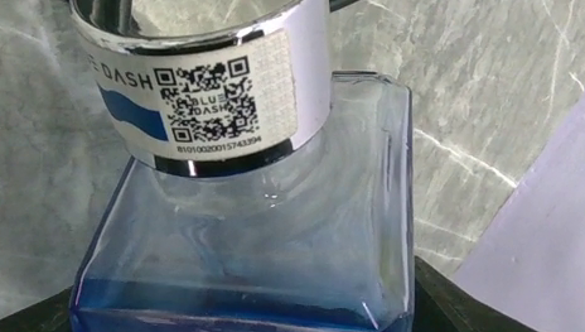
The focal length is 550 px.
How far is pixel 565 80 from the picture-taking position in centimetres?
29.3

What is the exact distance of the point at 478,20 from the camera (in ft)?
0.727

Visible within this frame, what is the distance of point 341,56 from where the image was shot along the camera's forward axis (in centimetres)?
19.2

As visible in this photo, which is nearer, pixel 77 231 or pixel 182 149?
pixel 182 149

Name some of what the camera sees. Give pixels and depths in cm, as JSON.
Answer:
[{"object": "blue bottle", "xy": [245, 260], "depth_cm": 8.3}]

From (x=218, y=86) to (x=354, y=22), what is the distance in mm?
122

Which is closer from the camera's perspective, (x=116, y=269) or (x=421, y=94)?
(x=116, y=269)

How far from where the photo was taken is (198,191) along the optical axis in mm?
92

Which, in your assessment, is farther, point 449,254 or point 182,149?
point 449,254

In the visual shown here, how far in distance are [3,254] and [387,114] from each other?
0.127m

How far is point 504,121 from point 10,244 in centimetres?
23.5

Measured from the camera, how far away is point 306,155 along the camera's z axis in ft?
0.312

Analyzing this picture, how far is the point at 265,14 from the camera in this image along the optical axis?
71 millimetres

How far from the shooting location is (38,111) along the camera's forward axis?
0.470 feet

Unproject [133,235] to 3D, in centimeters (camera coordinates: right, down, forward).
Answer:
(-2.6, 1.1, 8.7)

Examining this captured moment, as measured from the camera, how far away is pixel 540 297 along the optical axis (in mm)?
338

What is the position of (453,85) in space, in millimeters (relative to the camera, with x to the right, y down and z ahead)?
(70, -35, 239)
